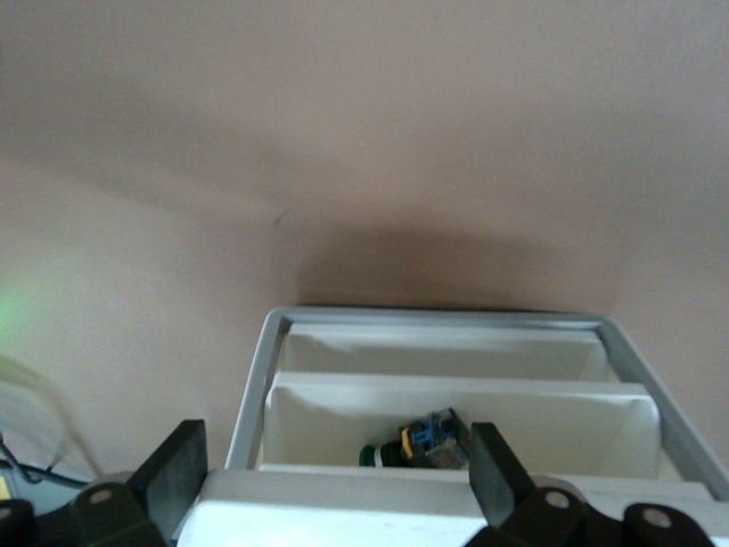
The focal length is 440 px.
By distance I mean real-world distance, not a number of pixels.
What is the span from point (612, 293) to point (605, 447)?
0.12 metres

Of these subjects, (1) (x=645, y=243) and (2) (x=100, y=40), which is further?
(1) (x=645, y=243)

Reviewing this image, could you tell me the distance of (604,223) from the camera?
313 millimetres

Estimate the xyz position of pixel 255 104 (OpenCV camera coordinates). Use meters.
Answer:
(-0.074, -0.114, 0.289)

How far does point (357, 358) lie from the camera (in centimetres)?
36.8

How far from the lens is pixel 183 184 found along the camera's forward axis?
32.8 cm

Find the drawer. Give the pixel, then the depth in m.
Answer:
[637,421], 0.308 m

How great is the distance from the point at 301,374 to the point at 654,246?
27.1 centimetres

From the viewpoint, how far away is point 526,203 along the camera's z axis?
0.31 metres

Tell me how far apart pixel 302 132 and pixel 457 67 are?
0.11 meters

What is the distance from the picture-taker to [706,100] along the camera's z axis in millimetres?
262

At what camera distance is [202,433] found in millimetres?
147

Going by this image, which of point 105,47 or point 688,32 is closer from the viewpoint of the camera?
point 688,32

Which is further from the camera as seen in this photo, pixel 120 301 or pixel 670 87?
pixel 120 301

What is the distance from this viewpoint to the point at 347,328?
366 millimetres

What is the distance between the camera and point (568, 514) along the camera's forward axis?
99 millimetres

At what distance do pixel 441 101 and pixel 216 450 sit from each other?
18.35 inches

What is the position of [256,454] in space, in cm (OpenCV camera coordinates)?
(-7.1, 11.2, 28.0)
